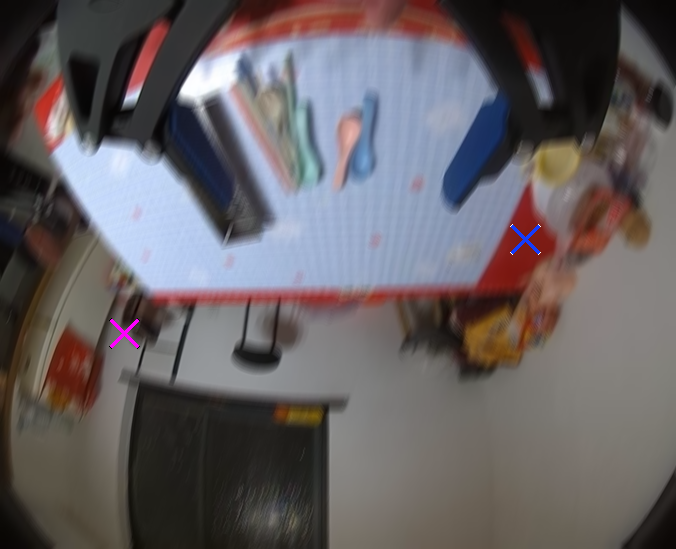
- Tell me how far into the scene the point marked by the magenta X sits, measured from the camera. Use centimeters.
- 149.2 cm
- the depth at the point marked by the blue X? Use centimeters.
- 53.4 cm
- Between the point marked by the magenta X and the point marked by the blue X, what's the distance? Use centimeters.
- 241.5 cm
